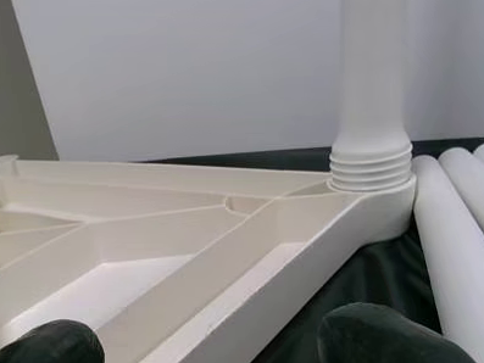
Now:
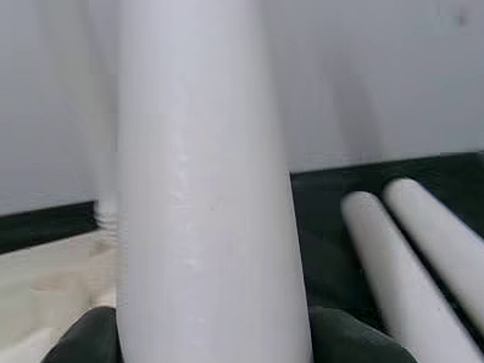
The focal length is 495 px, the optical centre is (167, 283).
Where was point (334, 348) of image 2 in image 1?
on the gripper
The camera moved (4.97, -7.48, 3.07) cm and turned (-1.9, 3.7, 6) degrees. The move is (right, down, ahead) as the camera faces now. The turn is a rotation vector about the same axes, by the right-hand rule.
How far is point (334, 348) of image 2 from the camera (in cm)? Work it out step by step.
Same point in image 1: it moves with the camera, so can't triangulate
Depth ≈ 7.3 cm
